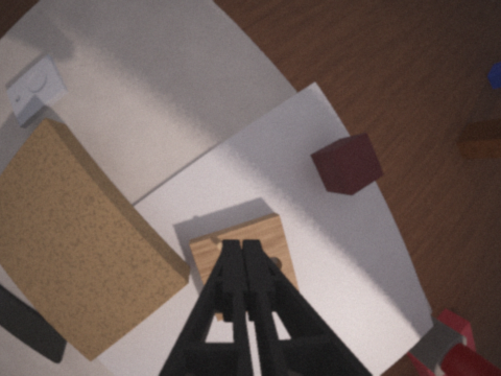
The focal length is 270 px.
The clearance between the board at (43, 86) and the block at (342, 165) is 27.6 cm.
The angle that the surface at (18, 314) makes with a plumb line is 90°.
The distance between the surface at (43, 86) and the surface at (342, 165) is 32.6 cm.
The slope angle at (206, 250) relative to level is 0°.
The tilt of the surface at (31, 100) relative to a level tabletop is 0°.
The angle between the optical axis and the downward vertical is 10°.
